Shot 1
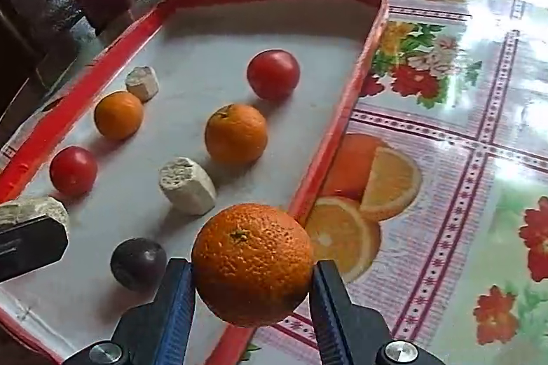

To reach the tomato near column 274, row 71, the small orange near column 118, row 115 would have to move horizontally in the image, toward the right.
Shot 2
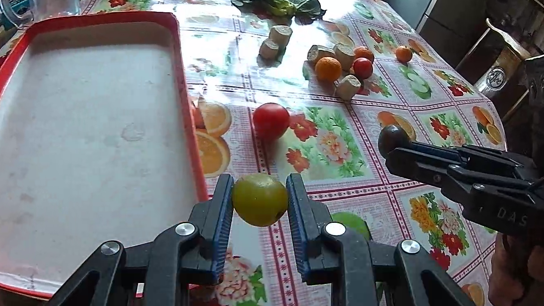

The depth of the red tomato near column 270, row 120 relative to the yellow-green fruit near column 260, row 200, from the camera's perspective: farther.
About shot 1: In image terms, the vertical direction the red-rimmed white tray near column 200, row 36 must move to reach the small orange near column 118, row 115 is down.
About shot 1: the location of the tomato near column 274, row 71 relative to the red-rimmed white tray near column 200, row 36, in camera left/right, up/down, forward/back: 0.056 metres to the right, 0.053 metres down and 0.108 metres back
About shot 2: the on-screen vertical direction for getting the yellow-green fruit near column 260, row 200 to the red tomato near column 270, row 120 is up
